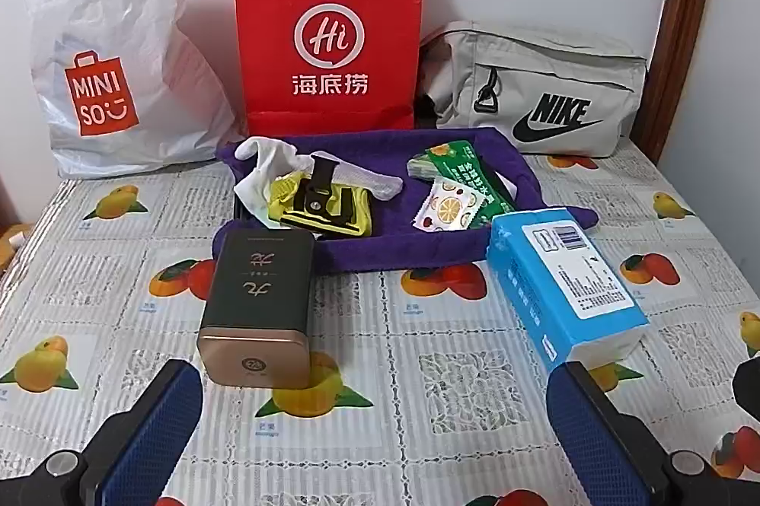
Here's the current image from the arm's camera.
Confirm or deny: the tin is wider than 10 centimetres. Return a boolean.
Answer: False
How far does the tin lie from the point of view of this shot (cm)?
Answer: Approx. 33.0 centimetres
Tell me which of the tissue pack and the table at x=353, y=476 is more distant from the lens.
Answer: The tissue pack
